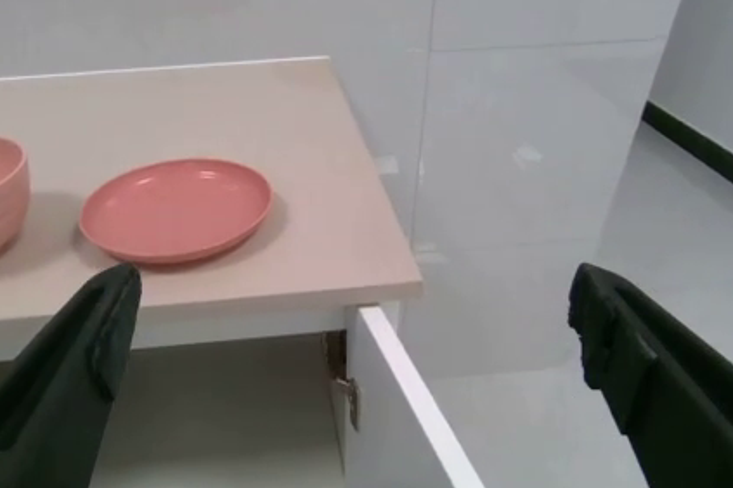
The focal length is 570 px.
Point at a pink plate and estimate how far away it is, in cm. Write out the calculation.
Location: (181, 208)
Opposite edges: (79, 220), (271, 203)
Apparent size = √((271 − 79)² + (220 − 203)²) = 193 px
Physical size ≈ 16.7 cm
Depth = focal length × physical size / apparent size = 570 × 16.7 / 193 = 49.3 cm
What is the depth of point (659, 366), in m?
0.090
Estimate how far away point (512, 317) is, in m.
1.345
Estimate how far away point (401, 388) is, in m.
0.376
